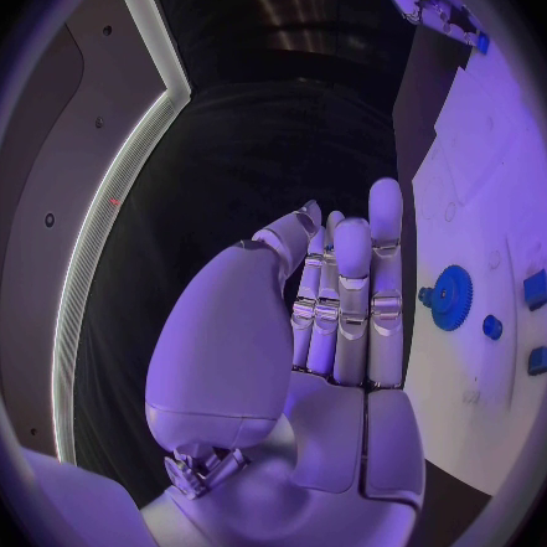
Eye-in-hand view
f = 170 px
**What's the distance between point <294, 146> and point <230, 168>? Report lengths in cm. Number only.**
32

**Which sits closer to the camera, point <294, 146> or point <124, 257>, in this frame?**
point <294, 146>

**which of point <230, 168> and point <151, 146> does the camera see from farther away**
point <151, 146>

